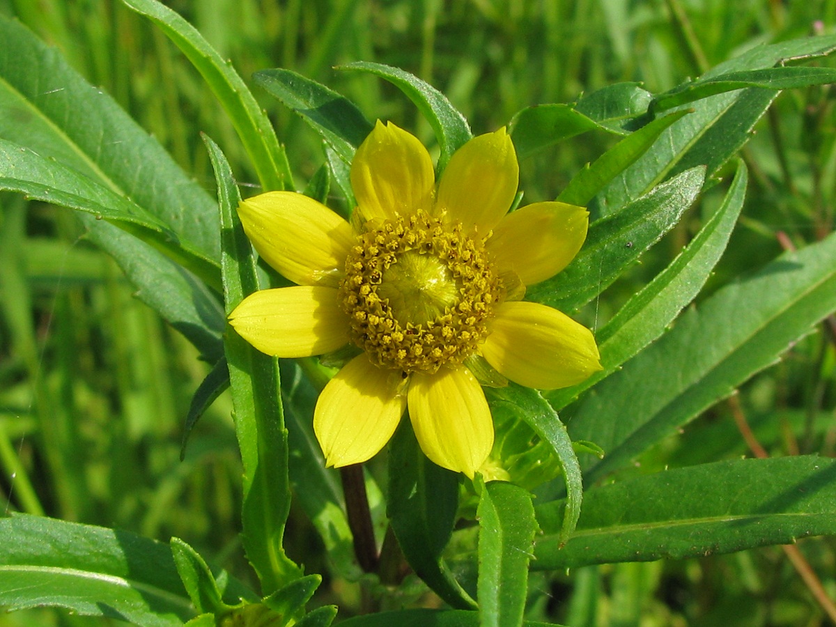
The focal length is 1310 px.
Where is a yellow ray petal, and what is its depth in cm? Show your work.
Location: (292, 321)
Endpoints: (229, 318), (347, 322)
Apparent size = sqrt((347 - 229)^2 + (322 - 318)^2) = 118 px
Physical size ≈ 1.4 cm
Distance from the camera = focal length * physical size / apparent size = 1310 * 1.4 / 118 = 15.5 cm
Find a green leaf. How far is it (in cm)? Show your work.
Location: (255, 402)
Endpoints: (212, 141), (275, 589)
Apparent size = sqrt((275 - 212)^2 + (589 - 141)^2) = 452 px
Physical size ≈ 5.1 cm
Distance from the camera = focal length * physical size / apparent size = 1310 * 5.1 / 452 = 14.8 cm
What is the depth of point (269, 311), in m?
0.147
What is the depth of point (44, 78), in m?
0.187
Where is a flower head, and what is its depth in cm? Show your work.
Location: (418, 294)
Endpoints: (233, 312), (571, 259)
Apparent size = sqrt((571 - 233)^2 + (312 - 259)^2) = 342 px
Physical size ≈ 4.0 cm
Distance from the camera = focal length * physical size / apparent size = 1310 * 4.0 / 342 = 15.3 cm
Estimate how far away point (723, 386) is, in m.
0.189
